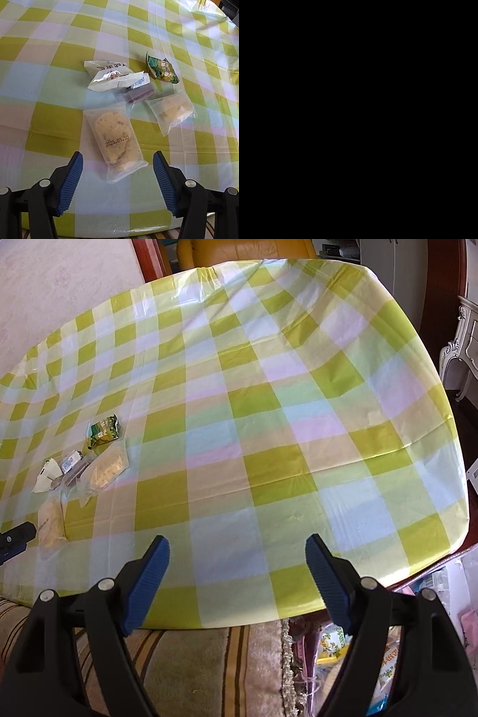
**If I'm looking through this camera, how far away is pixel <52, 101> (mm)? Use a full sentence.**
Judging by eye, pixel <52, 101> is 158 millimeters from the camera.

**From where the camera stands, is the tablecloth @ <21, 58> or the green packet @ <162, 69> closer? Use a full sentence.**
Between the tablecloth @ <21, 58> and the green packet @ <162, 69>, the one closer to the camera is the tablecloth.

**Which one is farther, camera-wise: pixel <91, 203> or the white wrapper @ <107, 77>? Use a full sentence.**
Of the two, pixel <91, 203> and the white wrapper @ <107, 77>, the farther is the white wrapper @ <107, 77>.

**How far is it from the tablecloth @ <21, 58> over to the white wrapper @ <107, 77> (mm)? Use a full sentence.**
The 3D distance between the tablecloth @ <21, 58> and the white wrapper @ <107, 77> comes to 132 millimeters.

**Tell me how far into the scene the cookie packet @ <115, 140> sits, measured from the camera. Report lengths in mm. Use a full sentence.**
In this image, the depth of the cookie packet @ <115, 140> is roughly 148 millimeters.

